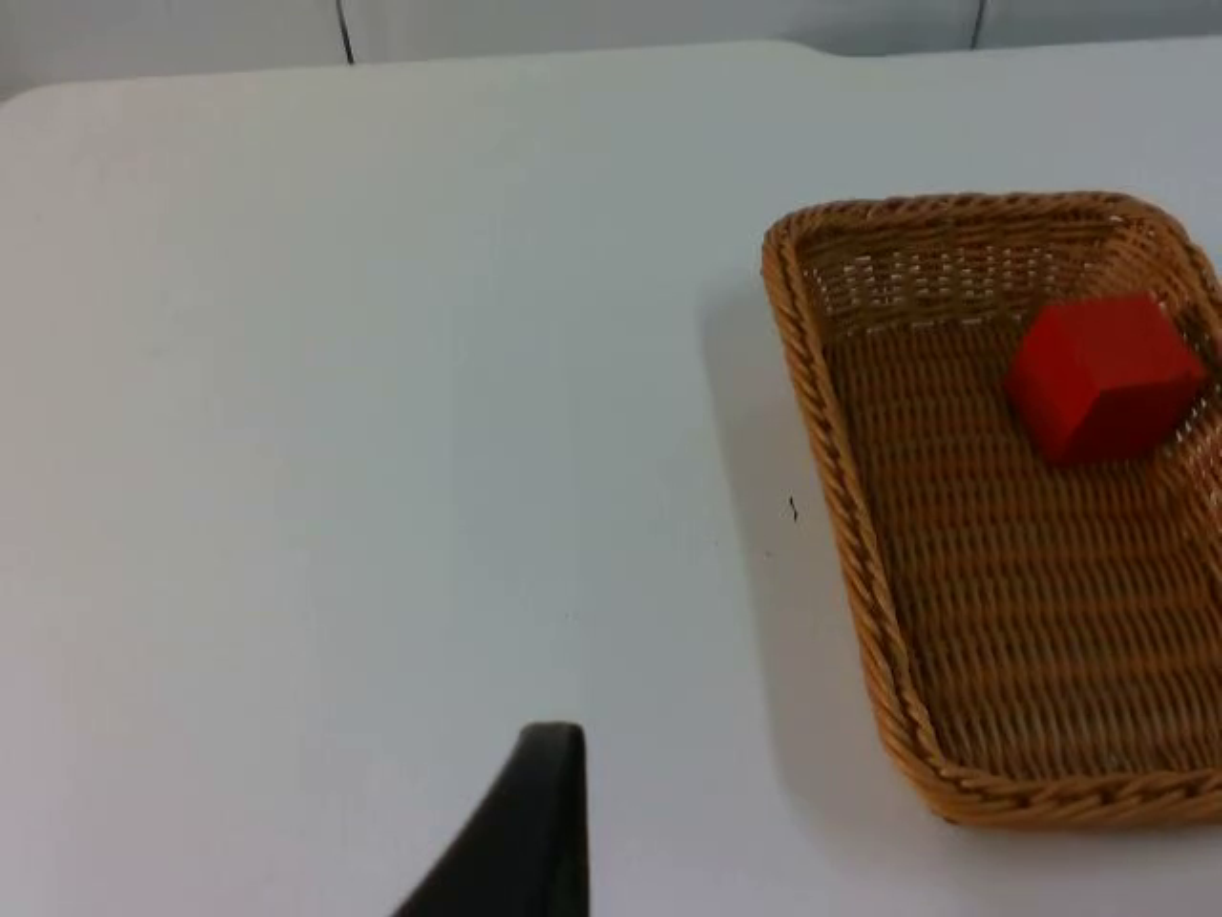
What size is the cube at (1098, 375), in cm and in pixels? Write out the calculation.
Actual size: about 7.6 cm
Edge pixels: (1049, 306), (1151, 450)
Apparent size = sqrt((1151 - 1049)^2 + (450 - 306)^2) = 176 px
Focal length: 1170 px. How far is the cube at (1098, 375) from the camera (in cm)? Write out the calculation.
Distance from the camera = focal length * actual size / apparent size = 1170 * 7.6 / 176 = 50.5 cm
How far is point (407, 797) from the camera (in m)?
0.418
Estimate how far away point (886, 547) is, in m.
0.472
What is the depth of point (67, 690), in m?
0.448
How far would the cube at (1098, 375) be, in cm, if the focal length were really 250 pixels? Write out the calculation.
Distance from the camera = focal length * actual size / apparent size = 250 * 7.6 / 176 = 10.8 cm
